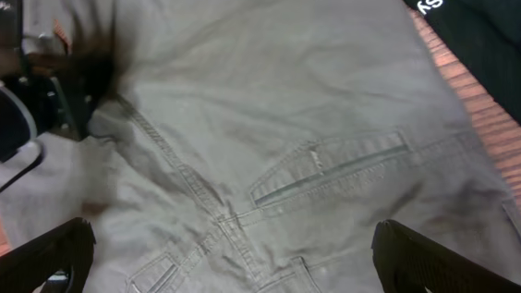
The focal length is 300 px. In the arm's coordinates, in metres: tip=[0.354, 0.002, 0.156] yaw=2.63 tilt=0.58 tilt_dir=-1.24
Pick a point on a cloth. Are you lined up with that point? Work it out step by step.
Cloth: pixel (485, 51)
Where the gripper would land: (322, 158)
Offset right in the image ≈ 0.101 m
Offset up in the image ≈ 0.078 m
Image right, in the arm's axes = (cos(yaw), sin(yaw)) = (cos(2.63), sin(2.63)) = (-0.872, 0.490)
Image up, in the arm's axes = (-sin(yaw), cos(yaw)) = (-0.490, -0.872)
Move = offset right · image right + offset up · image up = 0.101 · (-0.872, 0.490) + 0.078 · (-0.490, -0.872) = (-0.126, -0.019) m
Target = tip + move = (0.354, 0.002) + (-0.126, -0.019) = (0.228, -0.017) m
Distance to move = √((-0.126)² + (-0.019)²) = 0.127 m
Lined up (within 0.02 m)? 0.127 ≥ 0.02, so no
